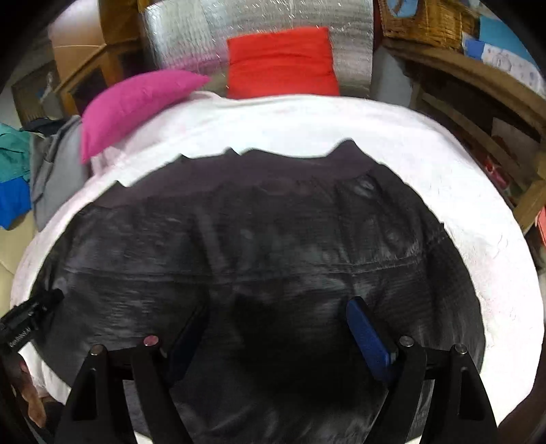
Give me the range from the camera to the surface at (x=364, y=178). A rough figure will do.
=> 19 cm
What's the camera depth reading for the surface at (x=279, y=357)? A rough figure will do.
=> 10 cm
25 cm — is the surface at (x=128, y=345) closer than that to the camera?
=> yes
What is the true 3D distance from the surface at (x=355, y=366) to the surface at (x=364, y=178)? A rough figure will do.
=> 17 cm
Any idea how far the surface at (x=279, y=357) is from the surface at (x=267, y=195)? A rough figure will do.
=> 13 cm
